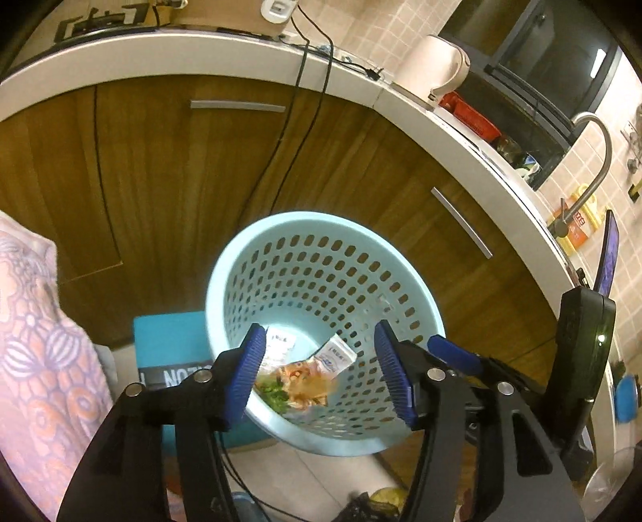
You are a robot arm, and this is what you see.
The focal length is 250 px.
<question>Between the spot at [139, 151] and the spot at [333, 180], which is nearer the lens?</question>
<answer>Between the spot at [333, 180] and the spot at [139, 151], the one more in the foreground is the spot at [139, 151].</answer>
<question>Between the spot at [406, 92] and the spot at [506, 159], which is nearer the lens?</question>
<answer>Between the spot at [506, 159] and the spot at [406, 92], the one more in the foreground is the spot at [406, 92].</answer>
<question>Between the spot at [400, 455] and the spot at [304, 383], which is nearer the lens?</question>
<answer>Between the spot at [304, 383] and the spot at [400, 455], the one more in the foreground is the spot at [304, 383].</answer>
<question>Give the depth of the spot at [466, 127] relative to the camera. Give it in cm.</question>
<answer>The depth of the spot at [466, 127] is 65.6cm.</answer>
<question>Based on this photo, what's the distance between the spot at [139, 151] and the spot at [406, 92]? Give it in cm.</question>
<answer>The actual distance between the spot at [139, 151] and the spot at [406, 92] is close to 65.9cm.</answer>
